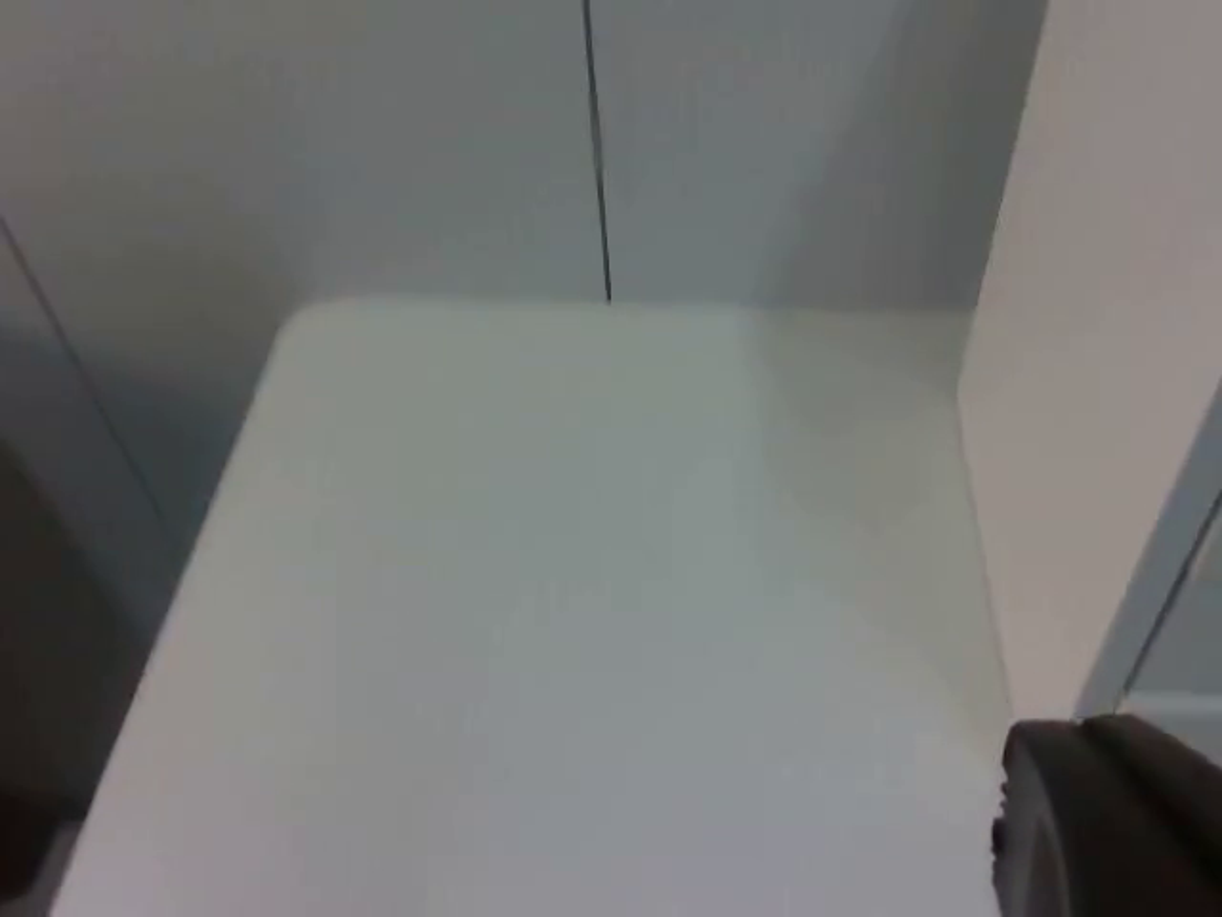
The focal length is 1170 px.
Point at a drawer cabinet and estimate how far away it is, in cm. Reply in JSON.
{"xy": [1098, 344], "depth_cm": 44.7}
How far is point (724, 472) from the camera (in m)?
0.671
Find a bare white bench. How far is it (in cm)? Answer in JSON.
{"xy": [575, 633], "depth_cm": 60.4}
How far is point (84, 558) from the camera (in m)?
0.990
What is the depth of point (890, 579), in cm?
61.7
